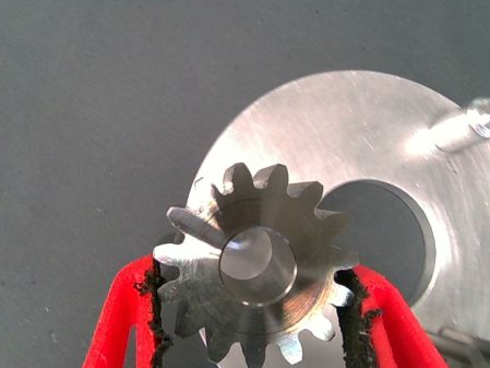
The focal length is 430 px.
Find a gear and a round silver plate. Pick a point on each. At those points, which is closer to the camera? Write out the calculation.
Gear: pixel (255, 286), depth ~ 8.5 cm
Round silver plate: pixel (343, 128), depth ~ 15.3 cm
Compare the depths: 8.5 < 15.3
Closer: gear
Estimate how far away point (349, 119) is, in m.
0.15
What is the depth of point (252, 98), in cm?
15.9
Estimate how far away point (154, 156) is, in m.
0.15
